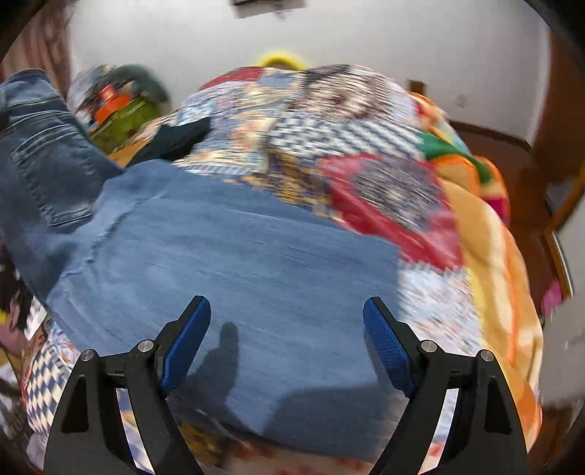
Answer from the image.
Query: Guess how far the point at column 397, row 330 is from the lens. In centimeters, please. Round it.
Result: 8 centimeters
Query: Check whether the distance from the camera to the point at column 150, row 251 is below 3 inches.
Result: no
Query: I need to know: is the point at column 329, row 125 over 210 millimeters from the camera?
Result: yes
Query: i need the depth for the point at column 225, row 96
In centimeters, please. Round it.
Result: 54 centimeters
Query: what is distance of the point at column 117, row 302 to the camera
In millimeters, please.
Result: 135 millimeters
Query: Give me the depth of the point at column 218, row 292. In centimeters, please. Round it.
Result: 15 centimeters
